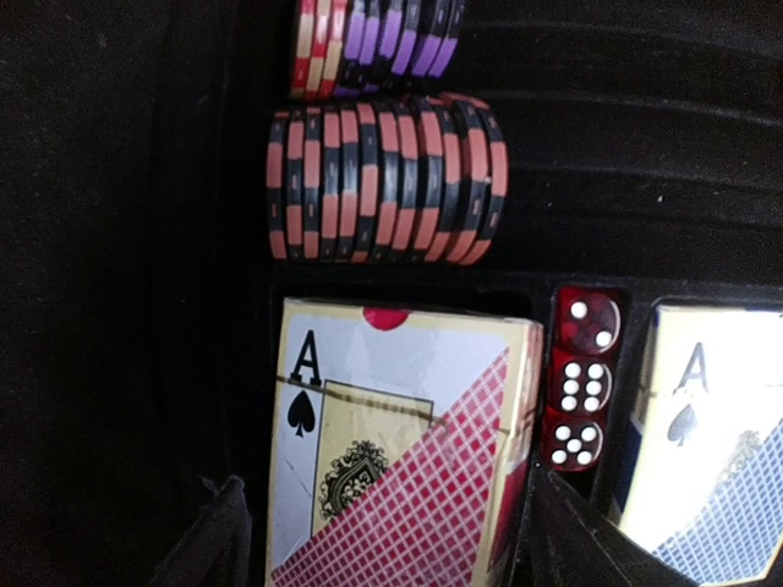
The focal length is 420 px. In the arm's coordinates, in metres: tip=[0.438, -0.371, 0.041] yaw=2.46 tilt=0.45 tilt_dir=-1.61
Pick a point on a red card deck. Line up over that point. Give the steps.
Red card deck: at (403, 442)
Going straight down, the gripper lands at: (389, 498)
Error right in the picture ~ 0.004 m
Error up in the picture ~ 0.017 m
Picture right, in the arm's axes = (cos(yaw), sin(yaw)) = (cos(2.46), sin(2.46)) = (-0.777, 0.630)
Picture up, in the arm's axes = (-sin(yaw), cos(yaw)) = (-0.630, -0.777)
Move = error right * picture right + error up * picture up = 0.004 * (-0.777, 0.630) + 0.017 * (-0.630, -0.777) = (-0.014, -0.011) m
New position = tip + move = (0.438, -0.371) + (-0.014, -0.011) = (0.424, -0.382) m
Distance to move = sqrt((-0.014)**2 + (-0.011)**2) = 0.018 m
Lined up before moving (within 0.02 m)? 0.018 < 0.02, so yes
